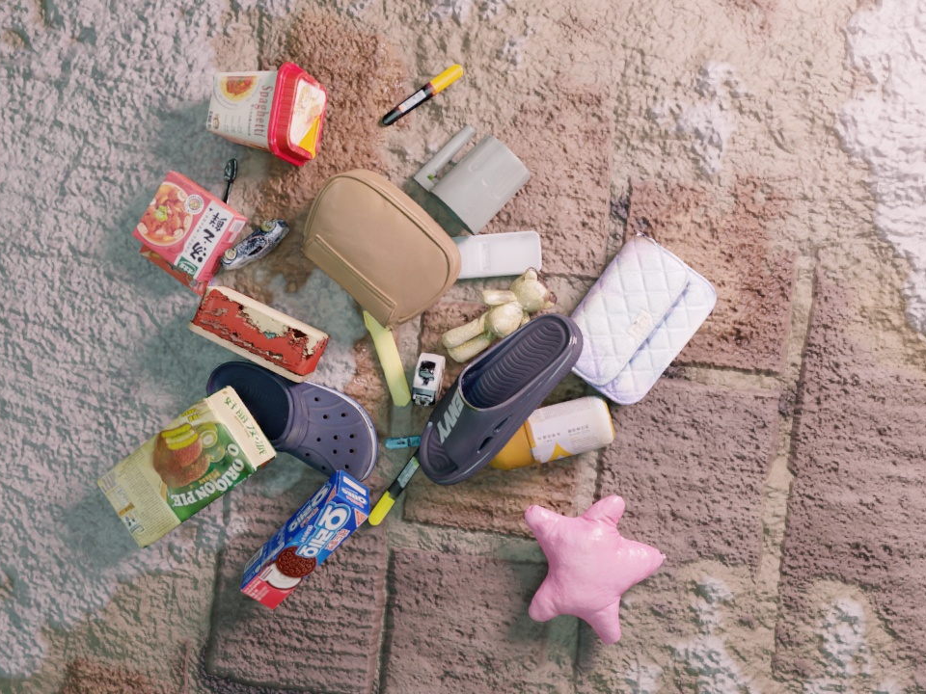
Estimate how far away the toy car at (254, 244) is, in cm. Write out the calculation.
Endpoints: (222, 270), (286, 222)
Physical span ≈ 10.6 cm
Apparent span = √((286 − 222)² + (270 − 222)²) = 80 px
Focal length ≈ 890 px
Depth = focal length × physical span ÷ apparent span = 890 × 10.6 ÷ 80 = 117.9 cm
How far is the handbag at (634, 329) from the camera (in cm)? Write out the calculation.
Endpoints: (680, 259), (585, 382)
Physical span ≈ 19.5 cm
Apparent span = √((680 − 585)² + (382 − 259)²) = 155 px
Depth = focal length × physical span ÷ apparent span = 890 × 19.5 ÷ 155 = 112.0 cm
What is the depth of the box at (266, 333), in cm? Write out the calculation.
Endpoints: (198, 304), (318, 361)
Physical span ≈ 17.4 cm
Apparent span = √((318 − 198)² + (361 − 304)²) = 133 px
Depth = focal length × physical span ÷ apparent span = 890 × 17.4 ÷ 133 = 116.4 cm
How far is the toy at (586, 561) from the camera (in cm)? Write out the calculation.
Endpoints: (610, 495), (610, 644)
Physical span ≈ 19.1 cm
Apparent span = 644 − 495 = 149 px
Depth = focal length × physical span ÷ apparent span = 890 × 19.1 ÷ 149 = 114.1 cm
